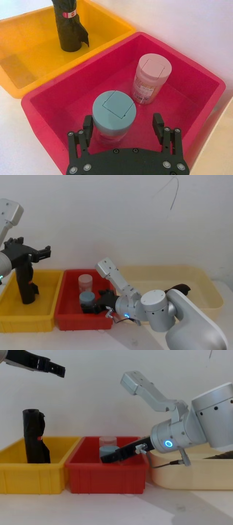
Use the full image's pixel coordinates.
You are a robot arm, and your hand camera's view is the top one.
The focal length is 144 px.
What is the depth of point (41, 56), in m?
0.304
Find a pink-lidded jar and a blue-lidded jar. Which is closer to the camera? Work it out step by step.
Pink-lidded jar: pixel (151, 78), depth ≈ 19.9 cm
Blue-lidded jar: pixel (113, 113), depth ≈ 15.0 cm
Compare the depths: 15.0 < 19.9
Answer: blue-lidded jar
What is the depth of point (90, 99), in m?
0.253
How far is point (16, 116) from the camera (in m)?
0.228
